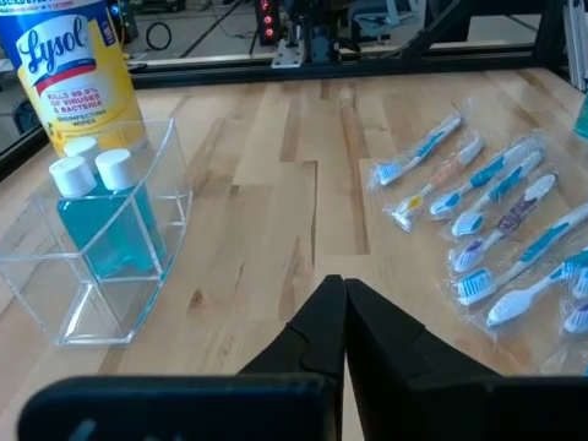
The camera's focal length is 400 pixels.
Operator: With the camera held level facing north, which way from centre lies the blue-white brush at (477, 287), east or west? Format: JSON
Robot: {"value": "east"}
Operator: If a vertical line is drawn on the image halfway between the blue-white brush at (477, 287) and the white cap at (74, 178), is the blue-white brush at (477, 287) to its left or right? Format: JSON
Robot: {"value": "right"}
Operator: Going by the picture, should the blue bottle at (114, 163) be shifted right or left to make it more off-centre? Format: JSON
Robot: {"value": "left"}
